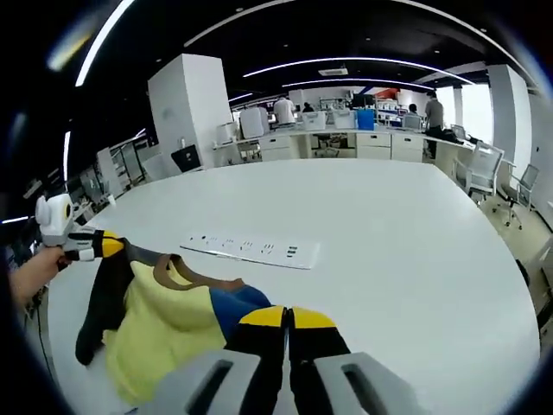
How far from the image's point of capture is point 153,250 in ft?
1.18

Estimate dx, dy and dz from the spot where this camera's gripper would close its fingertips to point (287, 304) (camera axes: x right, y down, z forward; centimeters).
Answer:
(-0.9, 4.9, 8.6)

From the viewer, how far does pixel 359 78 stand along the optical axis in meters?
4.28

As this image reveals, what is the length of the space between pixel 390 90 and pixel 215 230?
676.9 cm

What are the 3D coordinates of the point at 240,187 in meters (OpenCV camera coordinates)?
(-0.154, -0.119, 0.606)

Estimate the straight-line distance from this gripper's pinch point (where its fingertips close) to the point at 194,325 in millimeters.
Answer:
110

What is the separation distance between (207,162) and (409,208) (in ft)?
8.91

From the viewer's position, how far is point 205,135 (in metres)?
2.34

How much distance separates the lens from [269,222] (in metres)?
0.38

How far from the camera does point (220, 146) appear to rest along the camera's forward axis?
2.29 m

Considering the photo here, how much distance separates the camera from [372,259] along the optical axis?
0.25 metres

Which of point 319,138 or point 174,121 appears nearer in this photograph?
point 174,121

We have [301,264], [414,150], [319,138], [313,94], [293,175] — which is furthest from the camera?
[313,94]

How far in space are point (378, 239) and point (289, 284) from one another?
170 mm

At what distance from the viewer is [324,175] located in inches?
22.58

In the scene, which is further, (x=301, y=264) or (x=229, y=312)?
(x=301, y=264)

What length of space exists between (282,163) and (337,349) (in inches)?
30.87

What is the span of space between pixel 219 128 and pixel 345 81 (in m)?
5.11

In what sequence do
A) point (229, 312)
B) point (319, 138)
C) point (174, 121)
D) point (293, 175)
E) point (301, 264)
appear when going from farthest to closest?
point (319, 138), point (174, 121), point (293, 175), point (301, 264), point (229, 312)

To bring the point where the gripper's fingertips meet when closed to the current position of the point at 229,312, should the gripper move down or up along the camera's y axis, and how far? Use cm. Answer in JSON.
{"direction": "down", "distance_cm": 2.0}

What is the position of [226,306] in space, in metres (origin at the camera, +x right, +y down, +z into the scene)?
(-0.049, 0.071, 0.136)

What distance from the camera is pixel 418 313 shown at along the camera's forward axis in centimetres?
15.7

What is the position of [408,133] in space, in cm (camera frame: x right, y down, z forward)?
(138.4, -99.7, 153.7)

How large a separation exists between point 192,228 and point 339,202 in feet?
1.20

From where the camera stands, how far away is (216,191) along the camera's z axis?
0.61 metres

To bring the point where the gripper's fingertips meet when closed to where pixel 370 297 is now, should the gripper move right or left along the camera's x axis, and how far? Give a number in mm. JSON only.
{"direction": "right", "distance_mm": 95}

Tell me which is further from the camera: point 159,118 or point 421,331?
point 159,118
